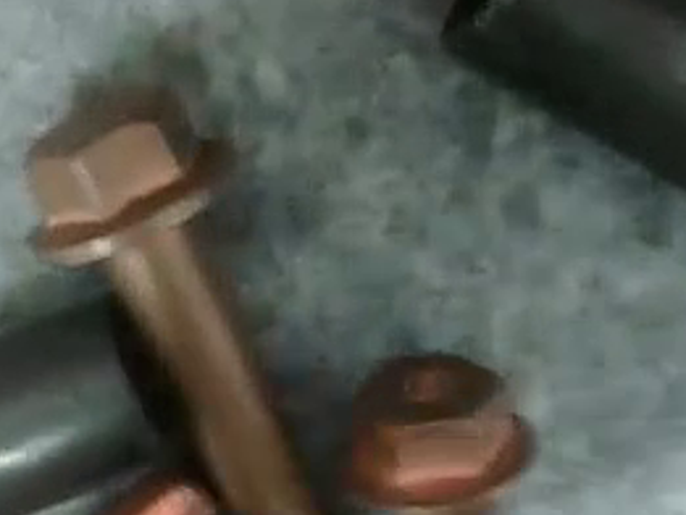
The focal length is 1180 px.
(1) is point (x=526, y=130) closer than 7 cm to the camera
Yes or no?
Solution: No.
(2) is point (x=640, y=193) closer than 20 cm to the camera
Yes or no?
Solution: Yes.
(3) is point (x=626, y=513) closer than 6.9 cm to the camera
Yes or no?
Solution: No.
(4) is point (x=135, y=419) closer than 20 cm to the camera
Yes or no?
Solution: Yes.
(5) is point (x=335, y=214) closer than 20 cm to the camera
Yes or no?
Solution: Yes.
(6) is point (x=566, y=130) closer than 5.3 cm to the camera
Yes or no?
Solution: No.
